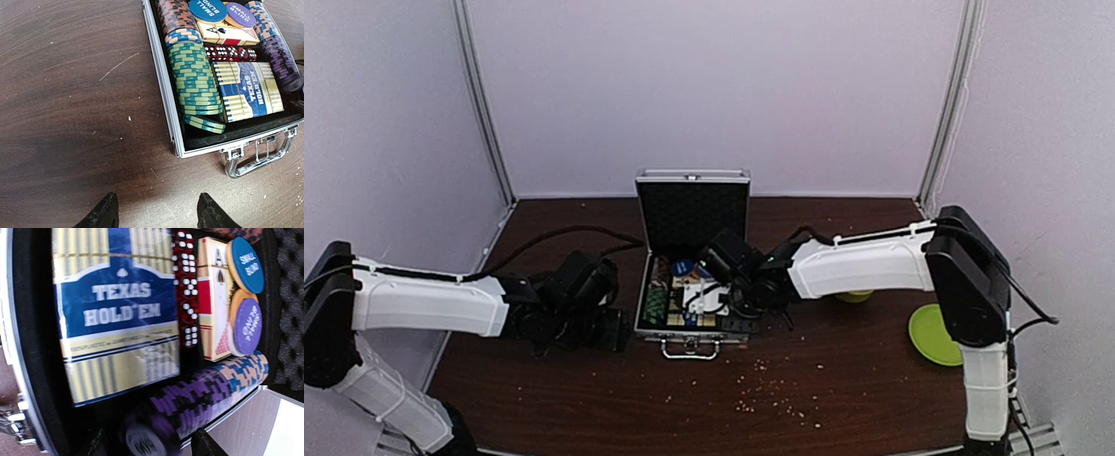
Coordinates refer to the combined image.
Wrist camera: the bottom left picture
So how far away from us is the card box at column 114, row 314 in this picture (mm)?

Somewhere near 83 millimeters.

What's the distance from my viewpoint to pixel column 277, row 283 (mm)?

It's 151 millimeters away.

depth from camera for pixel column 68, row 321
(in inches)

Approximately 2.9 inches.

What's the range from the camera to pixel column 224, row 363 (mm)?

139 millimeters from the camera.

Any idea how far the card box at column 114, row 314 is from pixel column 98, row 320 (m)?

Around 0.009 meters.

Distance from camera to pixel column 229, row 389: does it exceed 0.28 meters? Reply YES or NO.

NO

